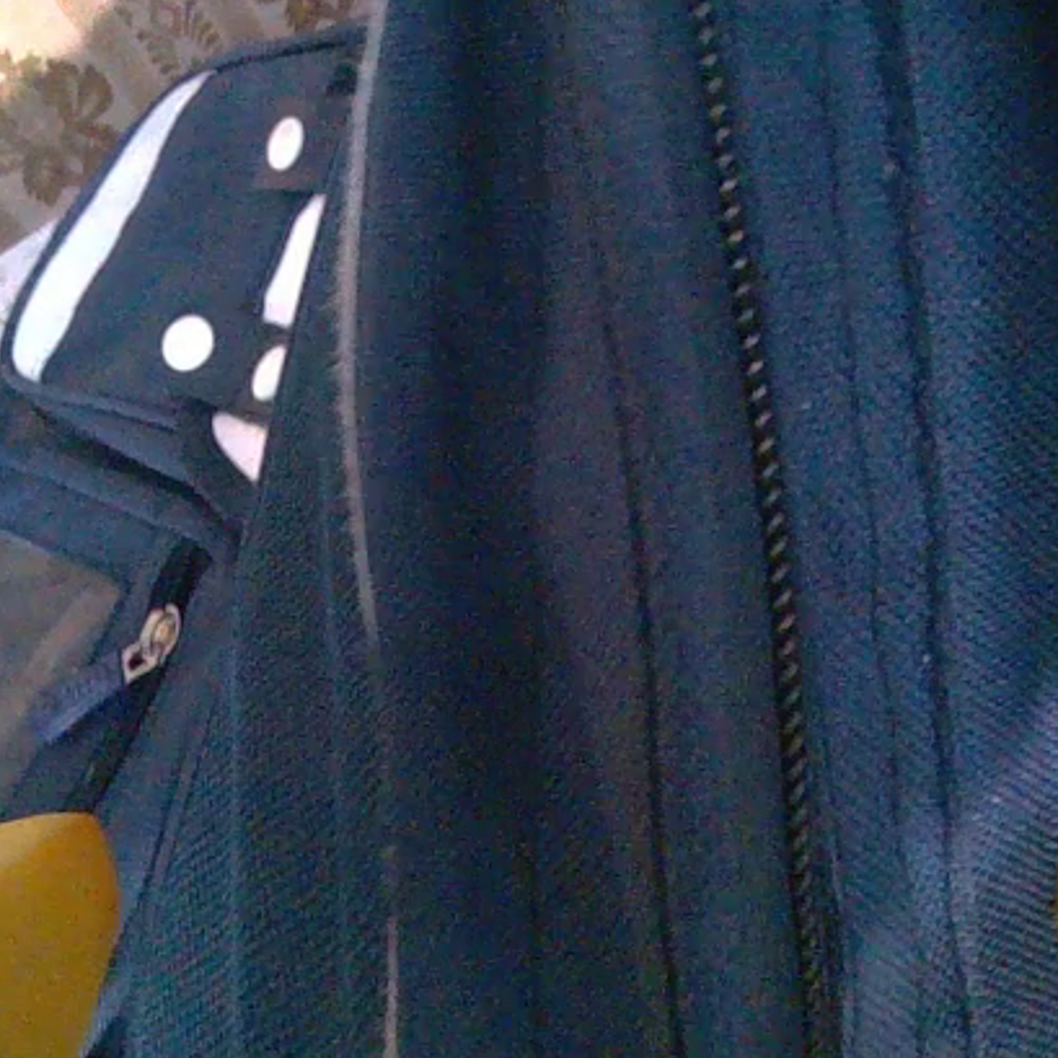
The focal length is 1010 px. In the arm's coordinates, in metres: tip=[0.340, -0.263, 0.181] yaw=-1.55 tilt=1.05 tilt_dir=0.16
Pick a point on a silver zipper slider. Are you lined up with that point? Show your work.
Silver zipper slider: at (159, 632)
Spot straight below the gripper: (581, 859)
Gap right in the picture ≈ -0.123 m
Gap up in the picture ≈ 0.079 m
Picture right, in the arm's axes = (cos(yaw), sin(yaw)) = (cos(-1.55), sin(-1.55)) = (0.021, -1.000)
Picture up, in the arm's axes = (-sin(yaw), cos(yaw)) = (1.000, 0.021)
Move = gap right × picture right + gap up × picture up = -0.123 × (0.021, -1.000) + 0.079 × (1.000, 0.021) = (0.076, 0.125) m
Target = tip + move = (0.340, -0.263) + (0.076, 0.125) = (0.416, -0.138) m
Distance to move = √(0.076² + 0.125²) = 0.146 m
Lined up (within 0.02 m)? 0.146 ≥ 0.02, so no
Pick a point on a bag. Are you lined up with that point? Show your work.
Bag: at (3, 645)
Spot straight below the gripper: (581, 859)
Gap right in the picture ≈ -0.176 m
Gap up in the picture ≈ 0.086 m
Picture right, in the arm's axes = (cos(yaw), sin(yaw)) = (cos(-1.55), sin(-1.55)) = (0.021, -1.000)
Picture up, in the arm's axes = (-sin(yaw), cos(yaw)) = (1.000, 0.021)
Move = gap right × picture right + gap up × picture up = -0.176 × (0.021, -1.000) + 0.086 × (1.000, 0.021) = (0.082, 0.178) m
Target = tip + move = (0.340, -0.263) + (0.082, 0.178) = (0.422, -0.085) m
Distance to move = √(0.082² + 0.178²) = 0.196 m
Lined up (within 0.02 m)? 0.196 ≥ 0.02, so no
